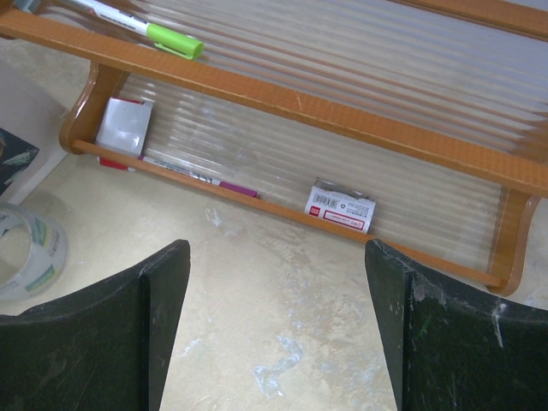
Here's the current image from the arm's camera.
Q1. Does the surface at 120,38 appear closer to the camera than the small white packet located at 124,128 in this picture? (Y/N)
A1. Y

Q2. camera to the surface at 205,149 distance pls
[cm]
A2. Roughly 40 cm

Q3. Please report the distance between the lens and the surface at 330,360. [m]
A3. Roughly 0.33 m

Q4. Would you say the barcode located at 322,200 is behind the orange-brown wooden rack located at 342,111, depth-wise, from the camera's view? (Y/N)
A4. Y

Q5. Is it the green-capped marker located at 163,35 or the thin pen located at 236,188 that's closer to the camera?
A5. The green-capped marker

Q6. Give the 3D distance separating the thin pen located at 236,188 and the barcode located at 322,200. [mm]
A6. Roughly 95 mm

